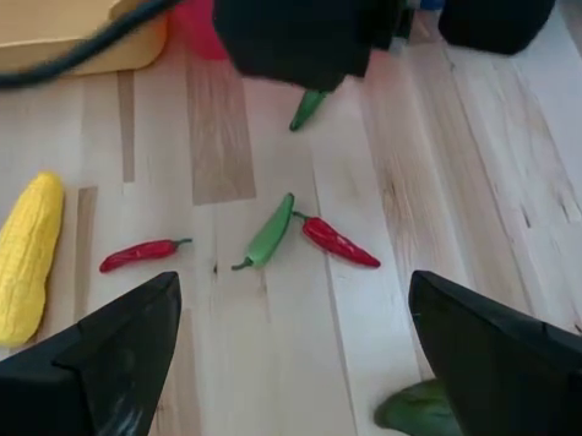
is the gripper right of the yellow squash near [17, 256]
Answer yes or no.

yes

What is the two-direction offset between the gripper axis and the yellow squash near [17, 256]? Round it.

16 centimeters left / 5 centimeters down

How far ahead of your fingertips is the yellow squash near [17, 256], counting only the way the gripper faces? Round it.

13 centimeters

